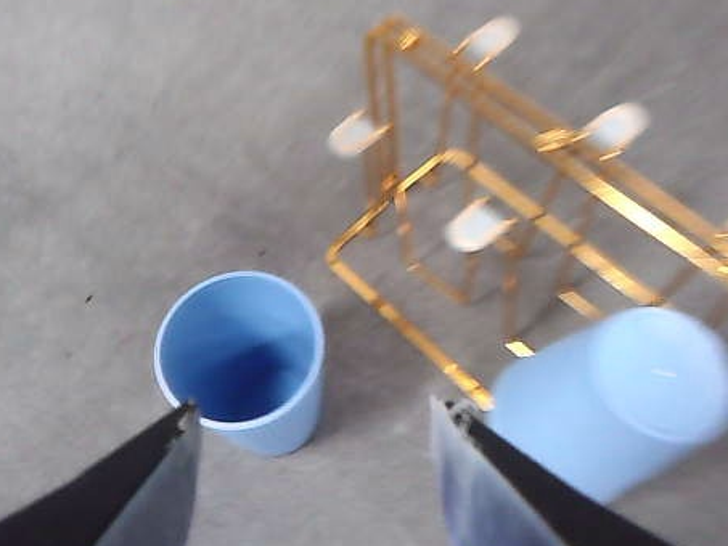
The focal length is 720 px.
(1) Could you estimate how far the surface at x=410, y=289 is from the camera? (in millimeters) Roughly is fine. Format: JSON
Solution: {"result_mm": 485}
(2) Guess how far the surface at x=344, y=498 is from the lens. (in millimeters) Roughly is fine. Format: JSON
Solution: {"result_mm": 423}
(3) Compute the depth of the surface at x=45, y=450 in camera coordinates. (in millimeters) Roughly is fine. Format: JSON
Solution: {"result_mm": 439}
